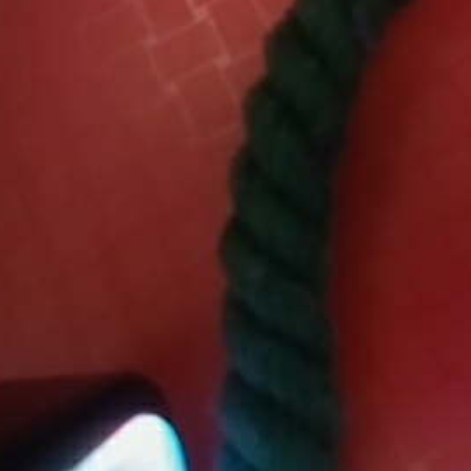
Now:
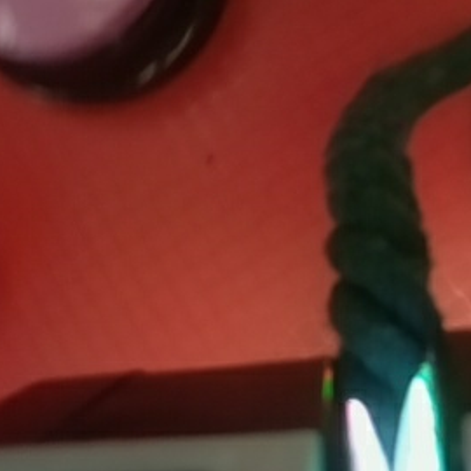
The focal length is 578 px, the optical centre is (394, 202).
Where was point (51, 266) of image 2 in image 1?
out of view
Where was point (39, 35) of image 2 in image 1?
out of view
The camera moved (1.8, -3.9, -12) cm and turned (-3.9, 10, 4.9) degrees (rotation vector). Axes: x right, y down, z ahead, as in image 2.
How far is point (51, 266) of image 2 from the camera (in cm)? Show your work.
Same point in image 1: out of view, so can't triangulate
Estimated depth ≈ 16.5 cm
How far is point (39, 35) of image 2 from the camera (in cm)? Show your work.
Same point in image 1: out of view, so can't triangulate
Estimated depth ≈ 13.9 cm
